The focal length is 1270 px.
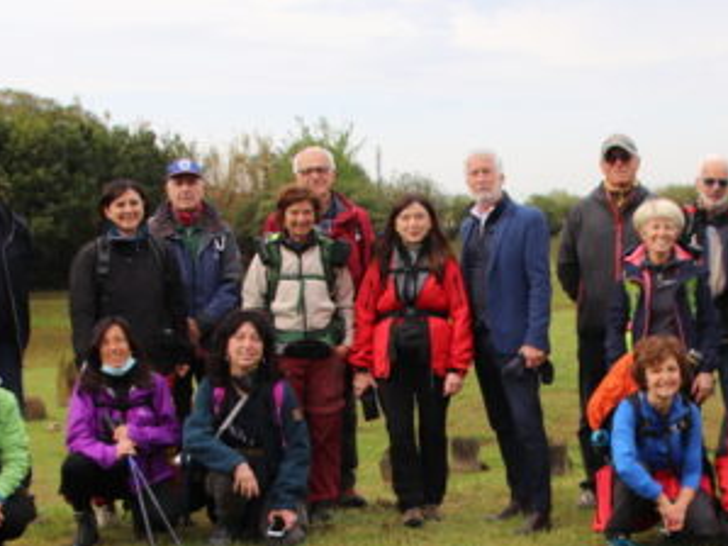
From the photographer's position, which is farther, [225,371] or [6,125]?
[6,125]

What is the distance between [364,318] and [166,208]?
1512mm

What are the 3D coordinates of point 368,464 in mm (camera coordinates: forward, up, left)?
(14601, -2213, -59)

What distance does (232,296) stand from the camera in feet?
27.4

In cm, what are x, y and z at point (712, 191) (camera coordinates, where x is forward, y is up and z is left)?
(777, 51, -217)

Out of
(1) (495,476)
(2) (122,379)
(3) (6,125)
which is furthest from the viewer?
(3) (6,125)

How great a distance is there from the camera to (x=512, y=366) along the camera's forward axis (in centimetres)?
783

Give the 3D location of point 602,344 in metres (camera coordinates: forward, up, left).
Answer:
(8.02, -0.46, -1.53)

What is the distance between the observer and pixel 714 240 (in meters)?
7.59

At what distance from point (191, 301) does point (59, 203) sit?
99.6ft

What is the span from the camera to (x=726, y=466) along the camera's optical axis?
703 cm

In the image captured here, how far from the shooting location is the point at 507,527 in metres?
7.84

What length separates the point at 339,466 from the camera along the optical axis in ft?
27.9

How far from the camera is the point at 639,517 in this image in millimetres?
6883

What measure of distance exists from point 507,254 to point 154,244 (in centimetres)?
218

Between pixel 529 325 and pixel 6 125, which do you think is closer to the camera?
pixel 529 325

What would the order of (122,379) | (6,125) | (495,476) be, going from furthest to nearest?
(6,125) > (495,476) > (122,379)

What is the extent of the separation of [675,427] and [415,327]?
1771 mm

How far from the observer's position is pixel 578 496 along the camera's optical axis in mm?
9154

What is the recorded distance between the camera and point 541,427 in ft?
25.9

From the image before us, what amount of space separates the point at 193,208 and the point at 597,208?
104 inches

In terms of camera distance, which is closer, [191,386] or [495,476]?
[191,386]

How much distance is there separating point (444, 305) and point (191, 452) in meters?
1.76
